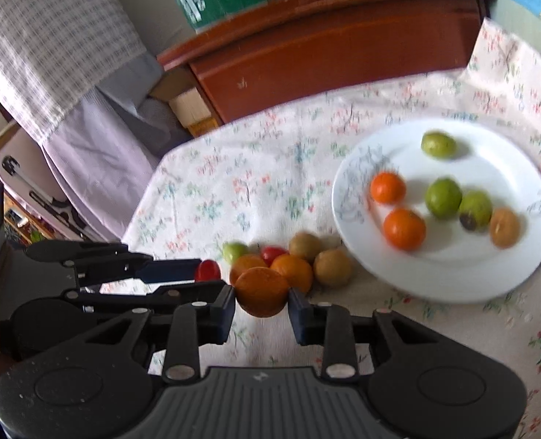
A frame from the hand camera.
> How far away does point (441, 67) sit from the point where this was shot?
11.4 inches
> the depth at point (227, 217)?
11.8 inches
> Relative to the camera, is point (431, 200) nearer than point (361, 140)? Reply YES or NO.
YES
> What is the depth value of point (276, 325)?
7.7 inches
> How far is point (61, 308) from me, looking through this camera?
4.3 inches
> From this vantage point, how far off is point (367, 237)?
7.9 inches
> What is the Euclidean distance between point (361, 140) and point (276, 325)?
8.6 inches
